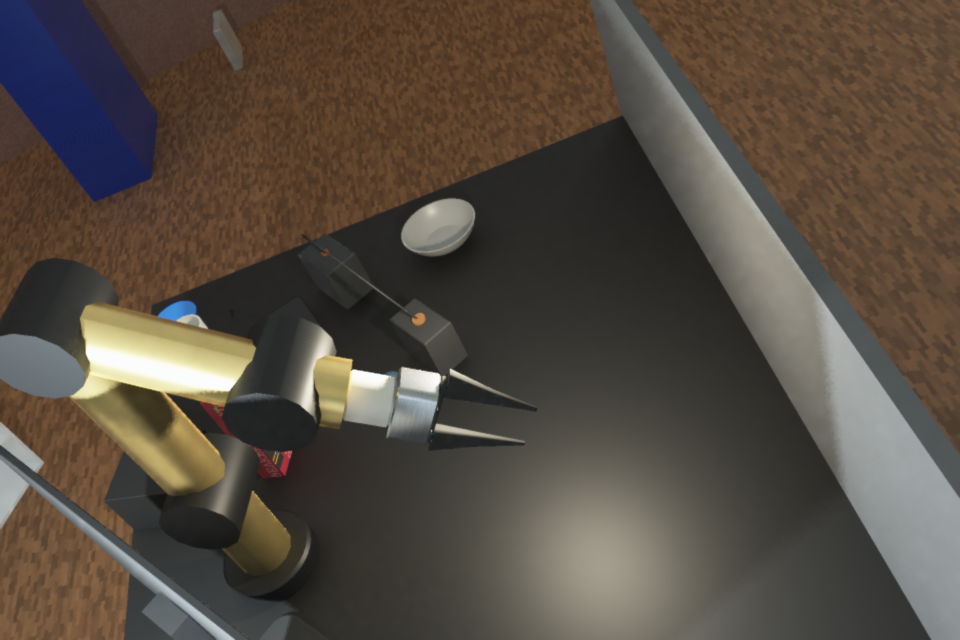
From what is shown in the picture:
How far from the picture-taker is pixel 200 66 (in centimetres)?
471.6

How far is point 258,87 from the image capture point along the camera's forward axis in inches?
172.07

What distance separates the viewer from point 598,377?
1413mm

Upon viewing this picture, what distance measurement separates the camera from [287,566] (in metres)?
1.32

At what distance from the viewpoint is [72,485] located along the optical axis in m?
2.99

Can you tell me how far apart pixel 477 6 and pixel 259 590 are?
11.087 feet

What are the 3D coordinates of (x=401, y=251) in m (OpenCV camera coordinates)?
(-0.140, -0.122, 1.759)

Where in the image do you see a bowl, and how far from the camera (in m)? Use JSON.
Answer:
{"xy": [439, 227], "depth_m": 1.762}

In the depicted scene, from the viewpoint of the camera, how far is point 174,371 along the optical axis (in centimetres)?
101.6

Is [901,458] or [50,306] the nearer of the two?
[901,458]

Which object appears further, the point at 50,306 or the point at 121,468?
the point at 121,468

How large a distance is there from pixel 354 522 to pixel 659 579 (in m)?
0.44

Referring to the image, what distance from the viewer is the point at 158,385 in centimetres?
102.8

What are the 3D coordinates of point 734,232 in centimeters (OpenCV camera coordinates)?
(31.4, -10.8, 122.1)

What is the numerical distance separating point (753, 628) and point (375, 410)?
48.3 cm

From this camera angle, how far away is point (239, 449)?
125.0 centimetres

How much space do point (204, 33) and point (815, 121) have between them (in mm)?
3064

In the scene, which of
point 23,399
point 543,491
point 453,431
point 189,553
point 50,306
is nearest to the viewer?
point 50,306
